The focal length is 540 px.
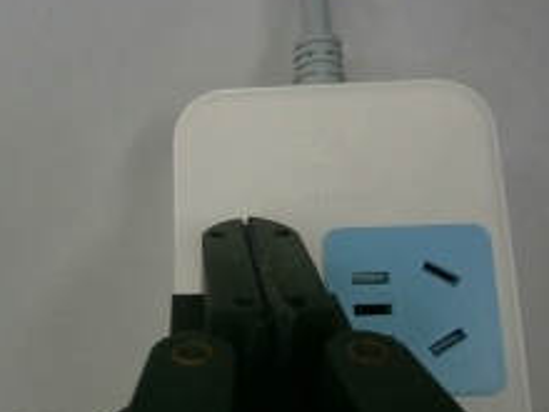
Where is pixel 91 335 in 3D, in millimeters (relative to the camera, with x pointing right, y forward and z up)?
(-50, 141, -35)

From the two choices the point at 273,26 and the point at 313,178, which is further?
the point at 273,26

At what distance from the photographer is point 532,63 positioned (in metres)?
0.162

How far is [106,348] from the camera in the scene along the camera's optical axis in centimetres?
14.0

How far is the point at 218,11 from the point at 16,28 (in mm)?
62

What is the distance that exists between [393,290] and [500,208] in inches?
1.16

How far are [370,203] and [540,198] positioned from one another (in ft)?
0.194

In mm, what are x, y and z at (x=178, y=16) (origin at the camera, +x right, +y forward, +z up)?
(-29, 161, 57)

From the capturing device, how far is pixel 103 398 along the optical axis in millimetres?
138

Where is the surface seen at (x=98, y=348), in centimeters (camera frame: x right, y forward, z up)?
(-4.8, 14.0, -3.9)

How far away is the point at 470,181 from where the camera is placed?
123 millimetres

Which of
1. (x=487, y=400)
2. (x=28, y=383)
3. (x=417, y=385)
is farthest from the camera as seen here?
(x=28, y=383)

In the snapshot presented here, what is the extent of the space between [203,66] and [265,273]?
0.306 ft

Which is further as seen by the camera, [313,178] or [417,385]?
[313,178]

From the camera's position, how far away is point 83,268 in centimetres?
14.5

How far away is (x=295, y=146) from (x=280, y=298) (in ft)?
0.178

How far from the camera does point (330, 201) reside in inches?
4.78

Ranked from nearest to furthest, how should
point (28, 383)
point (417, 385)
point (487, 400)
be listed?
1. point (417, 385)
2. point (487, 400)
3. point (28, 383)

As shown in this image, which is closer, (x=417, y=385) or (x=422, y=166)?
(x=417, y=385)

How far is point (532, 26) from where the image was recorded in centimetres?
16.5

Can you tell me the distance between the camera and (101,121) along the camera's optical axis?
154 mm

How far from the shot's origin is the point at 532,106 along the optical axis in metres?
0.160
